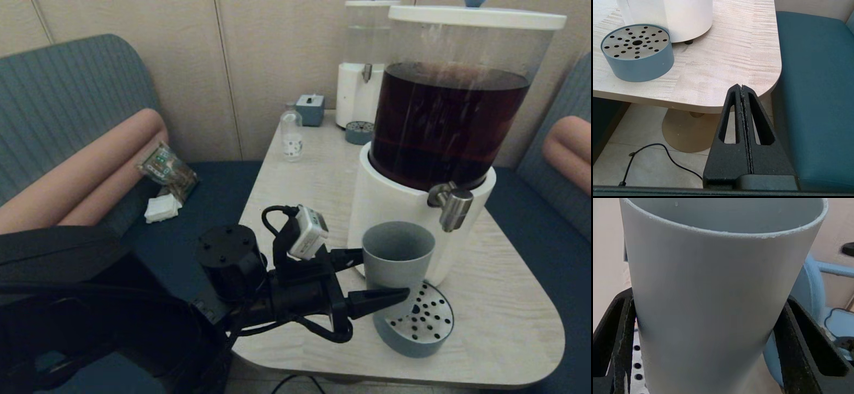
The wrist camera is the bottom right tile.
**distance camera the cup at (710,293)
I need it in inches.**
approximately 3.5 inches

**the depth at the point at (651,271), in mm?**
approximately 88 millimetres

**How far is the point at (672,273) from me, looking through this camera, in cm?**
approximately 8.5 centimetres

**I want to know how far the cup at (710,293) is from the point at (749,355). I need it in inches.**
approximately 1.7 inches

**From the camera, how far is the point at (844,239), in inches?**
approximately 50.2 inches

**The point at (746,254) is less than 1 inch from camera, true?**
no

